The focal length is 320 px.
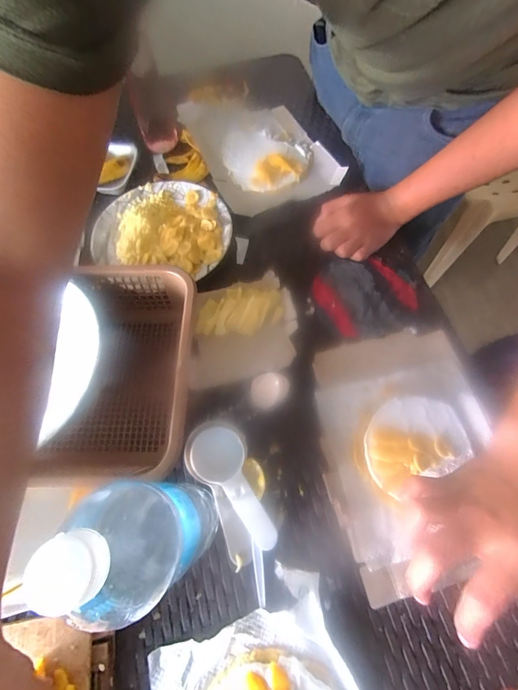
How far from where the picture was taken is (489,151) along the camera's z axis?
390 millimetres

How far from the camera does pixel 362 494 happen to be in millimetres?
387

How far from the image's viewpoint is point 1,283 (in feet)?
0.65

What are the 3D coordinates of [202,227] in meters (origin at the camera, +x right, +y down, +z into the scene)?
(-0.095, -0.197, 0.544)

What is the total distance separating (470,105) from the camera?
45.0 centimetres

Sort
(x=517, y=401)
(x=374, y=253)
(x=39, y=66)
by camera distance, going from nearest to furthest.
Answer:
(x=39, y=66), (x=517, y=401), (x=374, y=253)

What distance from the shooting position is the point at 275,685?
323 millimetres

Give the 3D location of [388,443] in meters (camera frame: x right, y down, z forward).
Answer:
(0.161, 0.122, 0.400)

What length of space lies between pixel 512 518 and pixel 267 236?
0.48 metres

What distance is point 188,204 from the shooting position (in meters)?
0.58

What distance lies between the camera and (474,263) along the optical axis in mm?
1575

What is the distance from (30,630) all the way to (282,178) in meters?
0.74

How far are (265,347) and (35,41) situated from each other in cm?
35.9

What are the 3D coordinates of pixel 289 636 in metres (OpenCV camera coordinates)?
(0.033, 0.310, 0.344)

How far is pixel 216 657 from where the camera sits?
34.1 cm

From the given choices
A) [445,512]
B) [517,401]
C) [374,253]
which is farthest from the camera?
[374,253]

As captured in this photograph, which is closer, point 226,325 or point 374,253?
point 226,325

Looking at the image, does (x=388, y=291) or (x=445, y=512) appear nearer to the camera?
(x=445, y=512)

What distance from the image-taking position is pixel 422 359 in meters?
0.46

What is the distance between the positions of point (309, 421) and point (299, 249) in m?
0.29

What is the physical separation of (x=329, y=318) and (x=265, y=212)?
0.24 m

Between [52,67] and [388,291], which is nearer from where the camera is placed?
[52,67]

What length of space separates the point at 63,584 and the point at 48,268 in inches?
7.03
